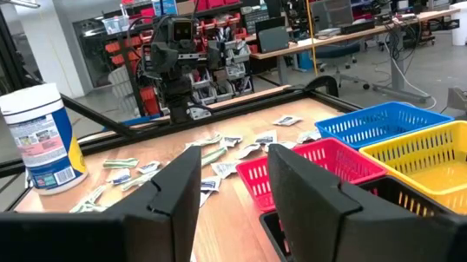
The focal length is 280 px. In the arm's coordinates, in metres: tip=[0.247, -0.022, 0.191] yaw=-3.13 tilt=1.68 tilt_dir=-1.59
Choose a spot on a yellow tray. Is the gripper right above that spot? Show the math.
Yellow tray: pixel (431, 157)
Going straight down, the gripper lands: below the picture
Gap right in the picture ≈ 0.261 m
Gap up in the picture ≈ 0.246 m
Picture right, in the arm's axes = (cos(yaw), sin(yaw)) = (cos(-3.13), sin(-3.13)) = (-1.000, -0.012)
Picture up, in the arm's axes = (-sin(yaw), cos(yaw)) = (0.012, -1.000)
Move = gap right * picture right + gap up * picture up = 0.261 * (-1.000, -0.012) + 0.246 * (0.012, -1.000) = (-0.258, -0.249) m
Goal = tip + move = (0.247, -0.022) + (-0.258, -0.249) = (-0.011, -0.271) m
Distance to move = sqrt((-0.258)^2 + (-0.249)^2) = 0.359 m
Lined up (within 0.02 m)? 0.359 >= 0.02, so no
